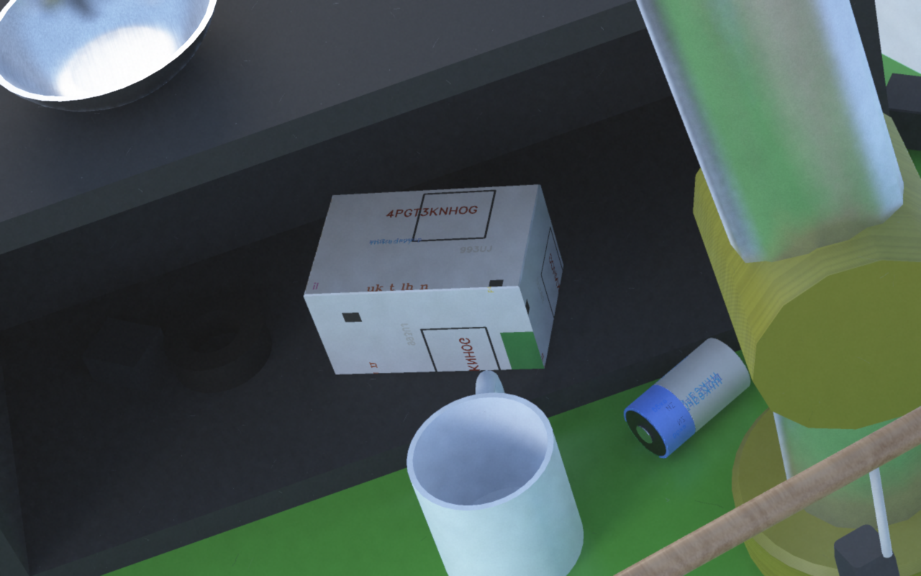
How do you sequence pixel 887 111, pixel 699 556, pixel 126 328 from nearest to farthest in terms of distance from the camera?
1. pixel 699 556
2. pixel 887 111
3. pixel 126 328

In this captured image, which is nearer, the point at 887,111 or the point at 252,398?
the point at 887,111

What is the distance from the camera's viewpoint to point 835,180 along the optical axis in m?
0.888

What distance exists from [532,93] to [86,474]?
1.106ft

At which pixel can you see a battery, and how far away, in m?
(687, 397), 1.136 m

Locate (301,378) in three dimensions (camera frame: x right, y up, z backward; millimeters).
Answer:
(-89, -50, -1227)

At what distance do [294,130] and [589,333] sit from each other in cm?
25.3

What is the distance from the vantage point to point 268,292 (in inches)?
50.44

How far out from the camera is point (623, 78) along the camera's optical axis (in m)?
1.300

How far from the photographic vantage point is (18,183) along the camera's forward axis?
102.9cm

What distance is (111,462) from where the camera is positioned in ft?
3.992

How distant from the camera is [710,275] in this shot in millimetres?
1209

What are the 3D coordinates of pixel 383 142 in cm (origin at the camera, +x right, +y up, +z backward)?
(-4.5, 8.4, -128.8)

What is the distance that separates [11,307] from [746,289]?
1.743ft

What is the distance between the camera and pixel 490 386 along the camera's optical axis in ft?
3.686

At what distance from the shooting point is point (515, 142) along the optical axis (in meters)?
1.313

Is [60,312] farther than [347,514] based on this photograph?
Yes

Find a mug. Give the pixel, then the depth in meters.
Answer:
[490,468], 1.144 meters

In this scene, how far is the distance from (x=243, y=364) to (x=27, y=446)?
0.132 m
